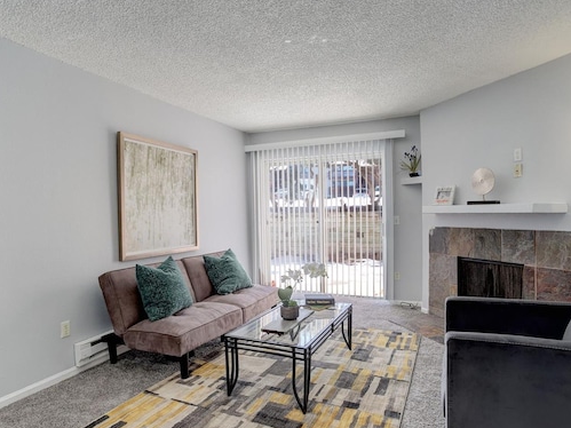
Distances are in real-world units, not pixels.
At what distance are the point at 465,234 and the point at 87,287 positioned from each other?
3.68 m

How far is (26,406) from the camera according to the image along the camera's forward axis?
2250 millimetres

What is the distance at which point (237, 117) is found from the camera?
14.6 ft

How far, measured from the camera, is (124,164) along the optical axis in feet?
10.5

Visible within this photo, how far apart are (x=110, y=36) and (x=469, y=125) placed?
3.38 metres

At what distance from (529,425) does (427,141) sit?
135 inches

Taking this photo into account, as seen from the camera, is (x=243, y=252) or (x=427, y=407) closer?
(x=427, y=407)

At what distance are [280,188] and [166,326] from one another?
2977 mm

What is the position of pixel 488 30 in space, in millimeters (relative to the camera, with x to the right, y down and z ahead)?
(1374, -1245, 2441)

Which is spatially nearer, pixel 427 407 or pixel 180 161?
pixel 427 407

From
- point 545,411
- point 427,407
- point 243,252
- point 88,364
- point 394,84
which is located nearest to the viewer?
point 545,411

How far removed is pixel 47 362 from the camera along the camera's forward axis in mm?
2546

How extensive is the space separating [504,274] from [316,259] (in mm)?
2306

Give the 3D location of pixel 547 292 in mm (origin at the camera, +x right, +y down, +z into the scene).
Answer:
(2264, 679, 3076)

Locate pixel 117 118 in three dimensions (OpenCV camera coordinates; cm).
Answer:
(-153, -87, 322)

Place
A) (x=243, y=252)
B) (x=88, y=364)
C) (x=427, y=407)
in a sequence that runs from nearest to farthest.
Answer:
1. (x=427, y=407)
2. (x=88, y=364)
3. (x=243, y=252)

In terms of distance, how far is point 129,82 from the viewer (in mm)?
3225

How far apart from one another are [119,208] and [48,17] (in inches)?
60.4

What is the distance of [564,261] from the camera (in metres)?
2.97

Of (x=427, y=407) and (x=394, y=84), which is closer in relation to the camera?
(x=427, y=407)

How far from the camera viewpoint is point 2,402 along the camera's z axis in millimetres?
2252

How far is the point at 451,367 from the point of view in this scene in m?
1.36

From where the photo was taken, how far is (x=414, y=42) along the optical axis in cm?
259
